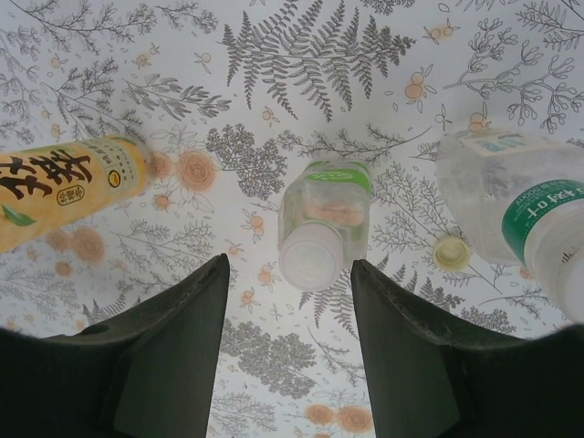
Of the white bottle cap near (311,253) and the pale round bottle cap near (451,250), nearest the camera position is the white bottle cap.
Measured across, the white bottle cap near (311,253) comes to 1.3 inches.
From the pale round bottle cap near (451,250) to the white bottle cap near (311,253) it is 7.7 inches.
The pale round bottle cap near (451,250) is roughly 1.2 inches across.
